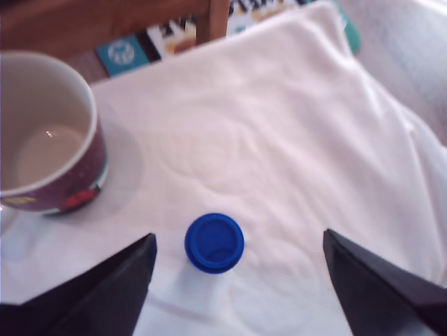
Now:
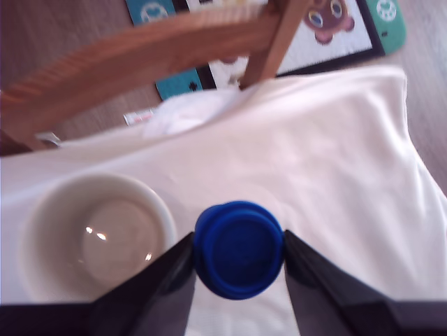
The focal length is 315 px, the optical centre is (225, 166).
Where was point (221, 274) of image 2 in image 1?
moved
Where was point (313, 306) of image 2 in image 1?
on the gripper
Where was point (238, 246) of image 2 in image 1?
moved
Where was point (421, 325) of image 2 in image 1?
on the gripper
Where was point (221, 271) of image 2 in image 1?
moved
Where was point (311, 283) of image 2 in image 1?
on the gripper
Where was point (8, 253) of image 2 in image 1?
out of view
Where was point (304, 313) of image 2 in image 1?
on the gripper
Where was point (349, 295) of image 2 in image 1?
on the gripper
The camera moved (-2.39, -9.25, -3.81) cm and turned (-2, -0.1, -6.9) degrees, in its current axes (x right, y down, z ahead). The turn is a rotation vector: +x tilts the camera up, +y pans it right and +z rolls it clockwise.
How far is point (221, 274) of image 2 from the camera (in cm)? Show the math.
In image 1: it moved, so can't triangulate
Depth by eye ≈ 11.2 cm
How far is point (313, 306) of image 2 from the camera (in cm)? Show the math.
In image 1: it moves with the camera, so can't triangulate
Depth by eye ≈ 9.2 cm
